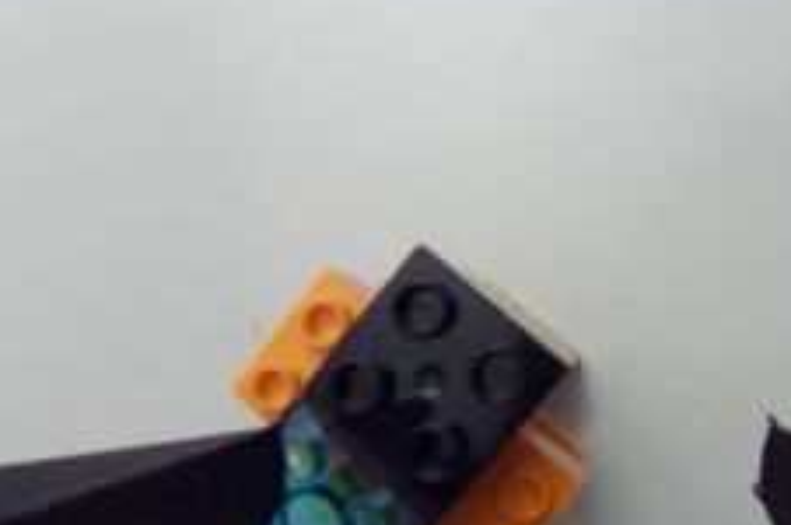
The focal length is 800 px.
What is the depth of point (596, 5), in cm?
22.9
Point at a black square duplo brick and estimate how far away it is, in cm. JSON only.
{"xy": [449, 365], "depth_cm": 12.6}
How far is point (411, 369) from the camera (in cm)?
12.6
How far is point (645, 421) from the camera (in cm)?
21.3
